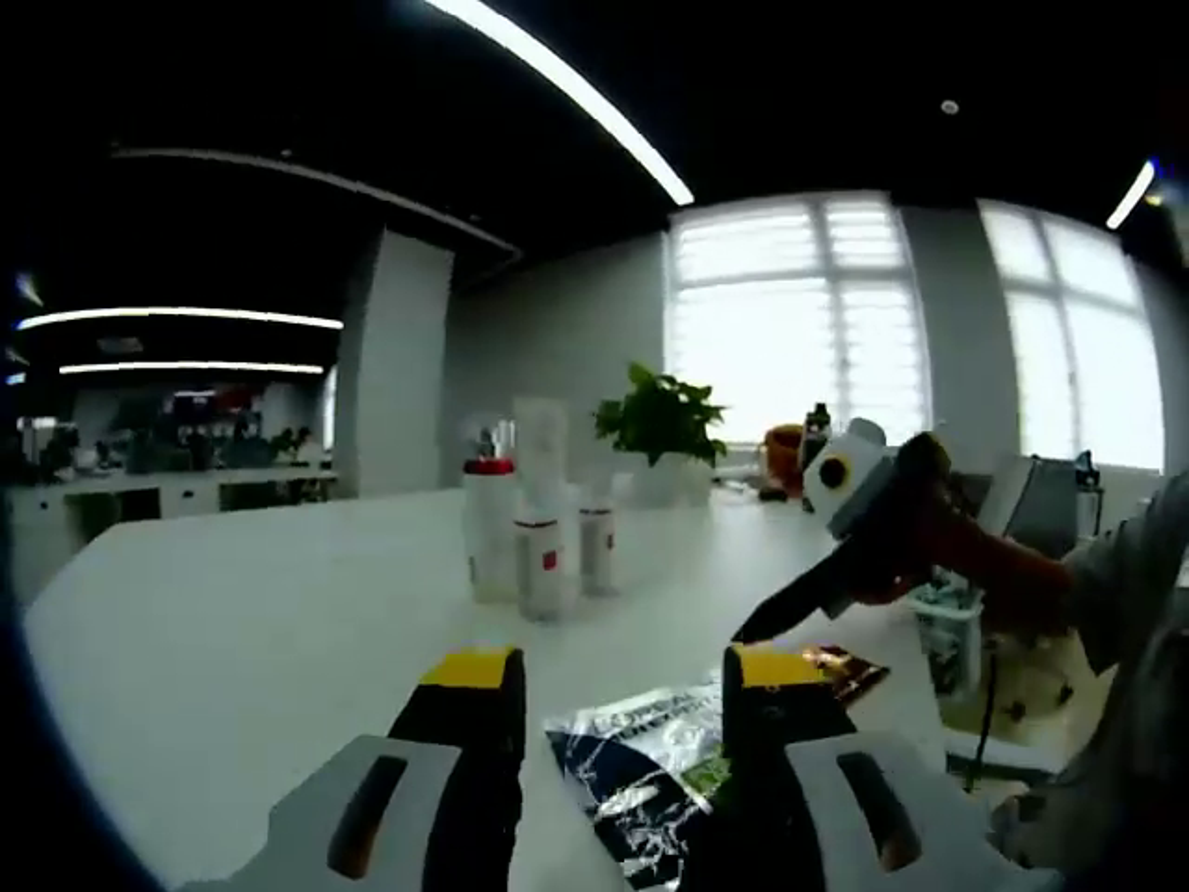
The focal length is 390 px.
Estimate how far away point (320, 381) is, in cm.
400.9
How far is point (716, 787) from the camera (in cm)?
11.9
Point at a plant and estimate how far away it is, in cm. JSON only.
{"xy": [666, 413], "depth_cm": 102.1}
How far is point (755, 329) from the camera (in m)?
2.278
